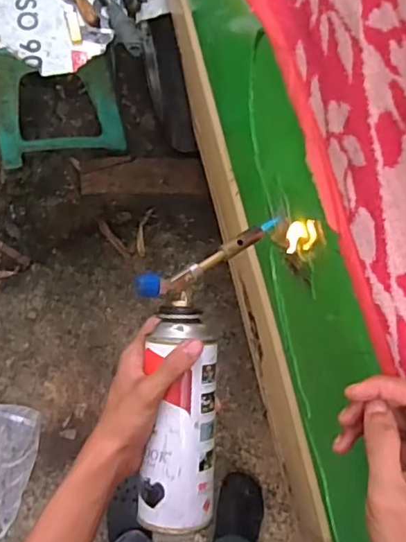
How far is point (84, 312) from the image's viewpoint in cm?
136.6

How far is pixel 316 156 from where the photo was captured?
45.4 cm

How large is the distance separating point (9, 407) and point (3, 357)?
11.4 centimetres

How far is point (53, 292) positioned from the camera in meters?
1.37

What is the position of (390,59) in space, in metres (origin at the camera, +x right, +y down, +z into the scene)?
(0.116, -0.133, 0.338)

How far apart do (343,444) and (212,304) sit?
1037 mm

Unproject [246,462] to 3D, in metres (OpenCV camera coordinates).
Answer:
(0.098, 0.437, 1.347)

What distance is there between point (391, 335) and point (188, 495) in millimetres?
215

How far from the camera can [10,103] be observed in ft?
3.75

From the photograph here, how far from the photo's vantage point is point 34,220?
1.39 m

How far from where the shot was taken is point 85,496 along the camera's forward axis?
1.490 feet

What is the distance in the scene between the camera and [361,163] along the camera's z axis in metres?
0.40

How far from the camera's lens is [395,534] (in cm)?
34.0

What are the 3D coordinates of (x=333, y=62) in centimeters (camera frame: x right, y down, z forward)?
(9.6, -15.4, 39.8)

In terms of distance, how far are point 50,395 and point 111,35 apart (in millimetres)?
823

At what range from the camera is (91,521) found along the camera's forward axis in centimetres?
45.5
